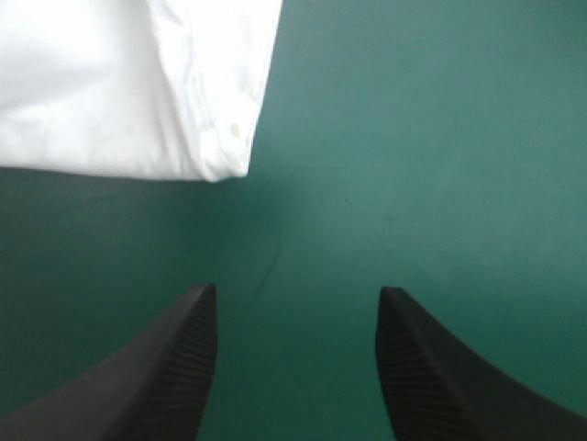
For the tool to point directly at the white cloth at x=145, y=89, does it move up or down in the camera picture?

up

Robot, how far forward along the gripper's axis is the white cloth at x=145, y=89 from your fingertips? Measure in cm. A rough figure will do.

9

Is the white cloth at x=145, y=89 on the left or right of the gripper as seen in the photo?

left

